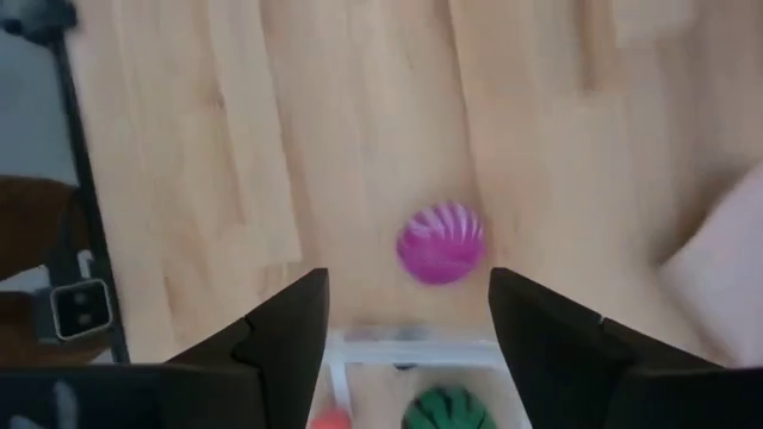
[request] how far do I still have to push forward to be even with the purple-and-white striped ball at (441, 238)
In inches, please. Round it.
[reply] About 4 inches, forward only.
[request] For the purple-and-white striped ball at (441, 238), what's the left/right correction for the gripper in inches? Round it.
[reply] That's 1 inch to the right.
